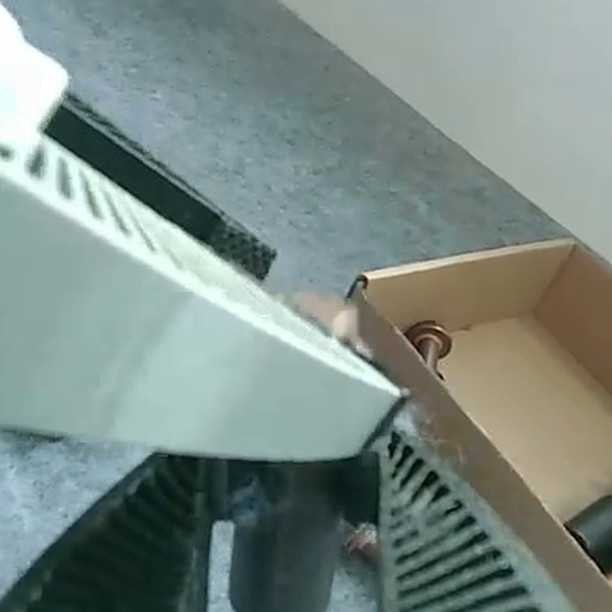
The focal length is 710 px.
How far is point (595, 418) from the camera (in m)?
0.343
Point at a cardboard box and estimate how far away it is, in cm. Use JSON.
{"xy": [571, 389], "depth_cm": 35.3}
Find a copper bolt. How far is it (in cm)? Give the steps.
Pixel: (424, 335)
Opposite edges: (419, 324), (443, 357)
Apparent size = √((443 − 419)² + (357 − 324)²) = 41 px
Real size ≈ 1.9 cm
Distance = focal length × real size ÷ apparent size = 710 × 1.9 ÷ 41 = 32.9 cm
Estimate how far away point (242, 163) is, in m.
0.409
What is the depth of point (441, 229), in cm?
43.5
